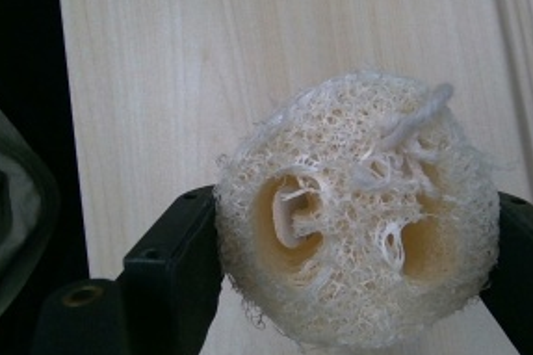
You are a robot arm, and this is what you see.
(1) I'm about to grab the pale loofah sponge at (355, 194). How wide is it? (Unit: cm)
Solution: 5.3 cm
